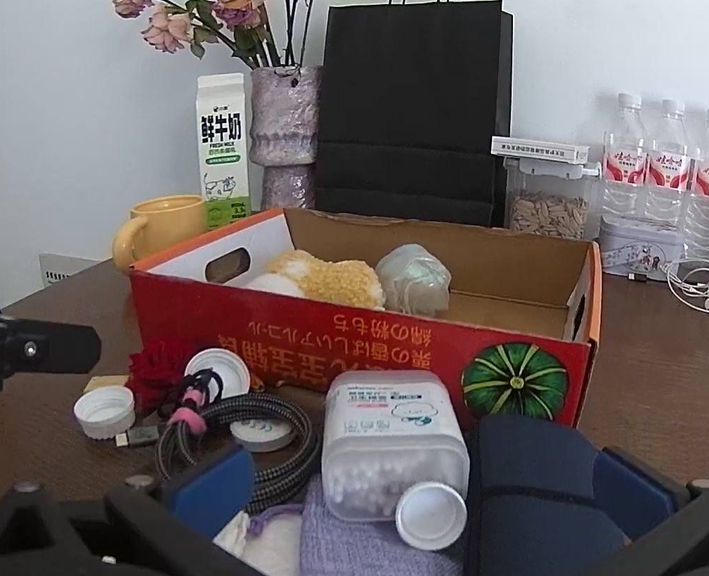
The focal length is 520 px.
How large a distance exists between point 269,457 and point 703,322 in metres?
0.432

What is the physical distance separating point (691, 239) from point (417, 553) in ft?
1.983

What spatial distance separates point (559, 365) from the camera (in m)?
0.254

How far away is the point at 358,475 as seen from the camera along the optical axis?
20.8 cm

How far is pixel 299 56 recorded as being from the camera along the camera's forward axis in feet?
2.554

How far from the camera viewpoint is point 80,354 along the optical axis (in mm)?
188

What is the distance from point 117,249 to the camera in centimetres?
51.9

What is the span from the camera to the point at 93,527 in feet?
0.250

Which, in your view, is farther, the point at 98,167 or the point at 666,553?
the point at 98,167

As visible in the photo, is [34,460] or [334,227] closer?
[34,460]

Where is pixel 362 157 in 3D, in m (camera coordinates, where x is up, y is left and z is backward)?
(0.177, -0.009, -0.695)

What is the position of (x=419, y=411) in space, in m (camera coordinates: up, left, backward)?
(-0.056, -0.029, -0.233)

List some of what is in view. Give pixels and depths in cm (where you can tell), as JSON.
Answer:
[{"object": "clear bottle", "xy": [396, 445]}, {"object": "navy fabric roll", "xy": [537, 487], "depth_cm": 19.9}]

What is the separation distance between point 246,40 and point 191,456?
63.7 centimetres

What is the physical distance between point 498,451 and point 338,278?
0.214 metres

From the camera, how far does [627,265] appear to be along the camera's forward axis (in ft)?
1.832

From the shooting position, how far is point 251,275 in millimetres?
498

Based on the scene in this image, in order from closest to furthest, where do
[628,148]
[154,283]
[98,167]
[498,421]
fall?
1. [498,421]
2. [154,283]
3. [628,148]
4. [98,167]
